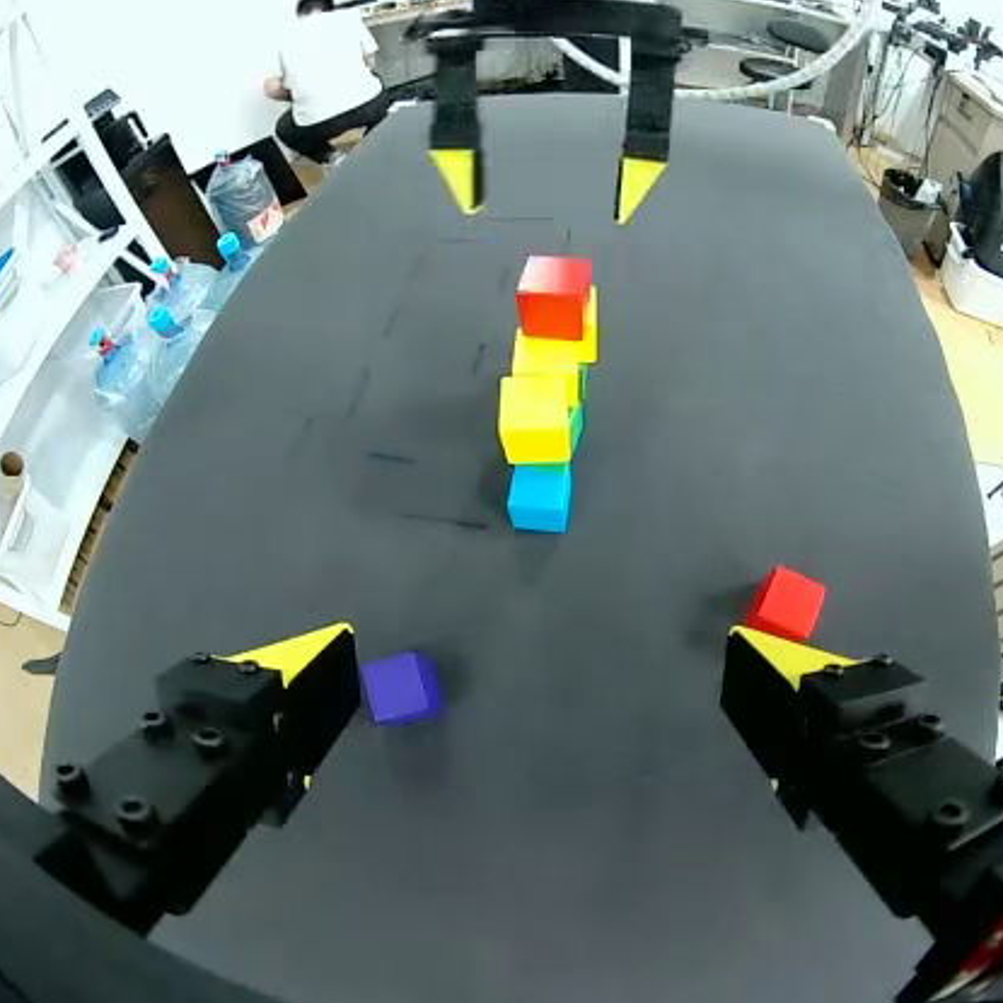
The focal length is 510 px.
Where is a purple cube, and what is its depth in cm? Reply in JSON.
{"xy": [399, 680], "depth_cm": 22.4}
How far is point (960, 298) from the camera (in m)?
1.279
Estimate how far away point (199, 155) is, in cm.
168.6
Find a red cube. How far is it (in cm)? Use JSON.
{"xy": [554, 281], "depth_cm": 22.4}
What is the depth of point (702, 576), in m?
0.266
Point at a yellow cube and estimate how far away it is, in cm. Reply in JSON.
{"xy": [532, 402], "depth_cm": 22.6}
